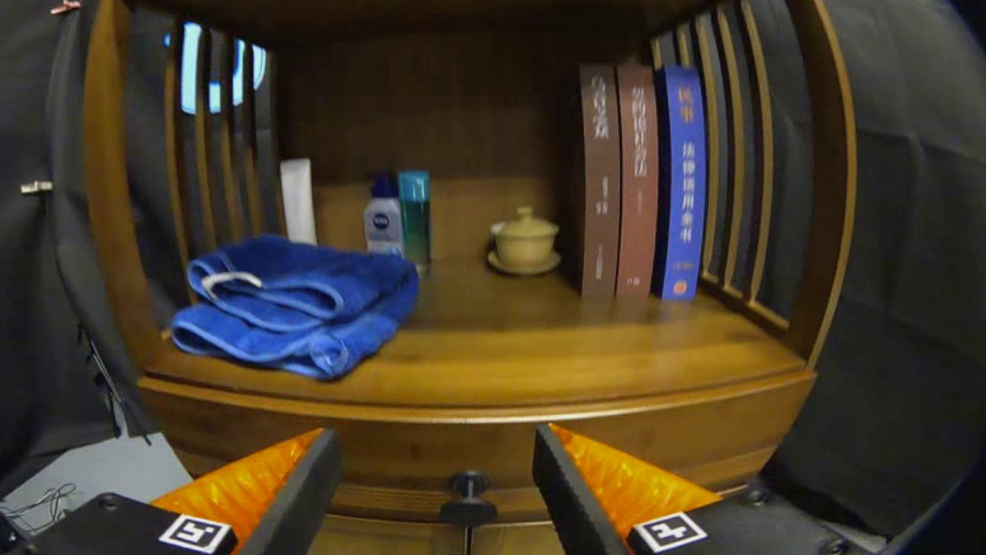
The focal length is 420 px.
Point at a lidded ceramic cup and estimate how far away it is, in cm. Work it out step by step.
Location: (524, 239)
Edge pixels: (490, 241), (555, 241)
Size in the image = 555 - 490 = 65 px
Real size ≈ 7.6 cm
Depth = focal length × real size / size in the image = 420 × 7.6 / 65 = 49.1 cm
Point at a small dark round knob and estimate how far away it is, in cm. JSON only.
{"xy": [467, 488], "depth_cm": 23.5}
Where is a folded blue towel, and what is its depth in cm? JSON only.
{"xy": [297, 302], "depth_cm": 30.2}
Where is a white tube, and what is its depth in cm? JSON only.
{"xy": [299, 200], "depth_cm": 49.2}
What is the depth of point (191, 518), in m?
0.065
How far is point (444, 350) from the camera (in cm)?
30.9
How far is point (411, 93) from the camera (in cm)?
51.8
